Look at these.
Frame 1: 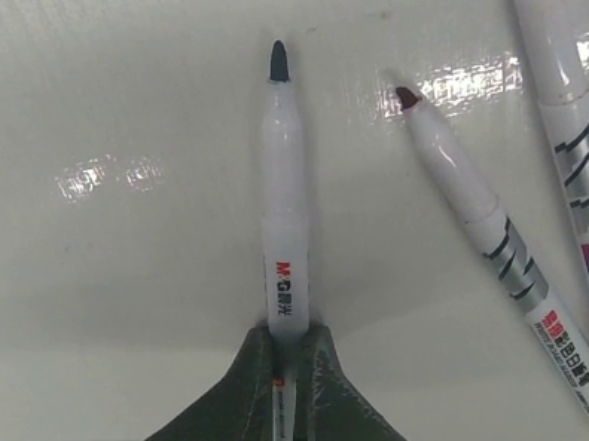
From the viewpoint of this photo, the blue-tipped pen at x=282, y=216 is 12.1 cm away.
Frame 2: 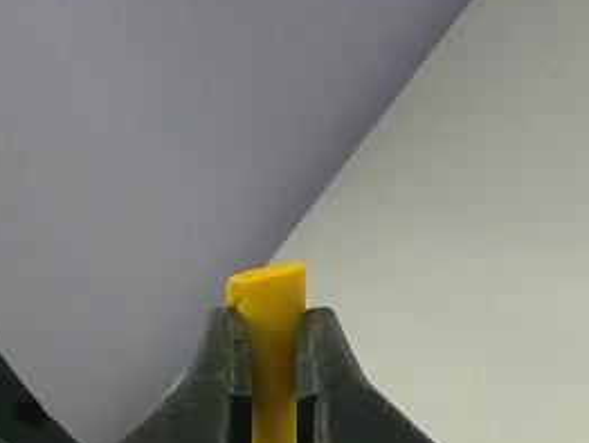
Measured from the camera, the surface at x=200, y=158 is 83.2 cm away.
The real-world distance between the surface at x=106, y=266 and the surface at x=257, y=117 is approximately 20.0 cm.
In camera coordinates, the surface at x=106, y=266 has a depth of 80.5 cm.
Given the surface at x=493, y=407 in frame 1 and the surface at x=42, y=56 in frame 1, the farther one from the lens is the surface at x=493, y=407 in frame 1.
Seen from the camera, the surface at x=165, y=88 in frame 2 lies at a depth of 81.4 cm.
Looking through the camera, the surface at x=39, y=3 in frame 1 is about 10.4 cm away.
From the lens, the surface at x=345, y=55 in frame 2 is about 88.3 cm away.
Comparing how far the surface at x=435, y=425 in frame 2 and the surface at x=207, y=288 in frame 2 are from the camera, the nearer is the surface at x=435, y=425 in frame 2.
